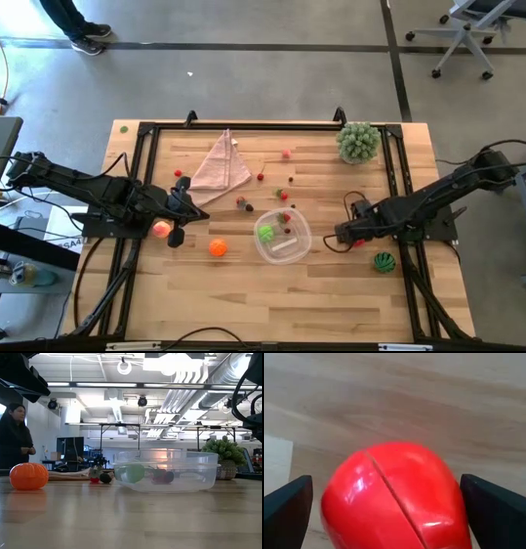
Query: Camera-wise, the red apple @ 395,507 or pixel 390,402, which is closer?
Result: The red apple @ 395,507.
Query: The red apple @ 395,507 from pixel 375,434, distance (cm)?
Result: 5.2 centimetres.
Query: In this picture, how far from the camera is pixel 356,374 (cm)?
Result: 12.1 centimetres.
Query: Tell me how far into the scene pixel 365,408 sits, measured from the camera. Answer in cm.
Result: 12.6 centimetres.
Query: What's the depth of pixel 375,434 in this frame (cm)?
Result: 12.9 centimetres.
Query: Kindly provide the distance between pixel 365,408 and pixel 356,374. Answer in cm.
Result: 1.8 centimetres.
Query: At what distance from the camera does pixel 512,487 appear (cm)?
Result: 13.8 centimetres.
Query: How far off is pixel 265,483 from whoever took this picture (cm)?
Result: 13.9 centimetres.
